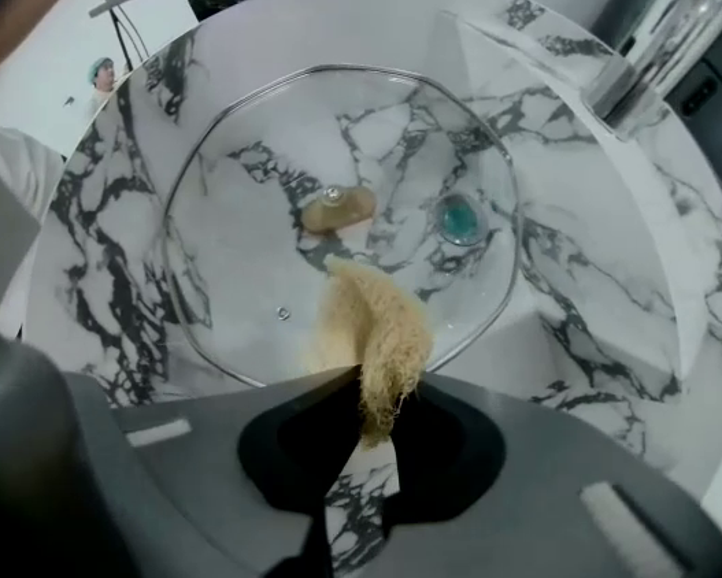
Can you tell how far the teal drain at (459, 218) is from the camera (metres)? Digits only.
0.190
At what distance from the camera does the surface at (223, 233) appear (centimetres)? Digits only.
20.7
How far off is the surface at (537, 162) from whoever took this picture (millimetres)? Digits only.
108
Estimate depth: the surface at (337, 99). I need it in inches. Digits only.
8.0
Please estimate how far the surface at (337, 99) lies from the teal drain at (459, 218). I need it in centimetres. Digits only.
21.8
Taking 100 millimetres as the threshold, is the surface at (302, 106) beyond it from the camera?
Yep.
